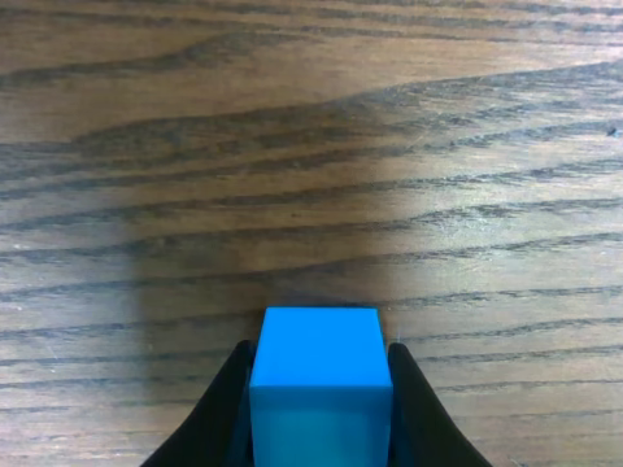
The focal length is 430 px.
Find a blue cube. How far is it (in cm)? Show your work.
Location: (322, 384)
Edge pixels: (251, 387), (391, 387)
Size in the image = 391 - 251 = 140 px
Actual size: about 2.5 cm
Depth = focal length * actual size / size in the image = 430 * 2.5 / 140 = 7.7 cm
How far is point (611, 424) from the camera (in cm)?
11.1
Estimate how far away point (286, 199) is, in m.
0.09
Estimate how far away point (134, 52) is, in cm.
7.8
